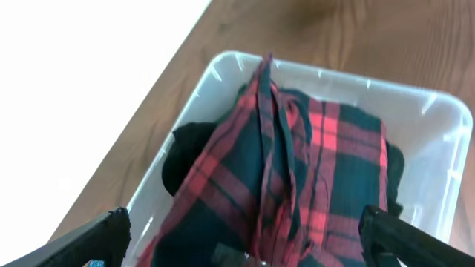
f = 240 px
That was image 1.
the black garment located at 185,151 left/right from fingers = Left: 57 mm
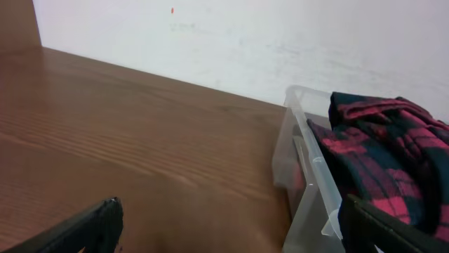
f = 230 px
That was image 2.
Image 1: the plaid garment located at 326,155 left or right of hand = Right
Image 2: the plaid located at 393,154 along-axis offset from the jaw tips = 108 mm
